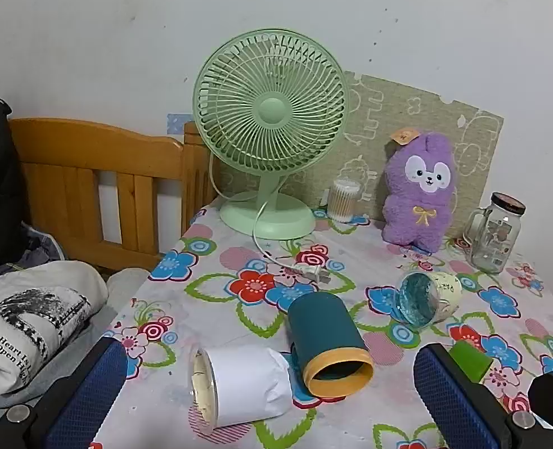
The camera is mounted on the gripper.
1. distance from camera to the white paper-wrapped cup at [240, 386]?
Looks like 23.3 cm.
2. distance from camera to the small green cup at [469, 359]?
Looks like 29.7 cm.
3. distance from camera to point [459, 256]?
Looks like 61.3 cm.
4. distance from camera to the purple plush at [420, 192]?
Looks like 58.0 cm.
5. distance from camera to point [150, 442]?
Looks like 22.6 cm.
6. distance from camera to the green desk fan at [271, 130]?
Looks like 45.5 cm.
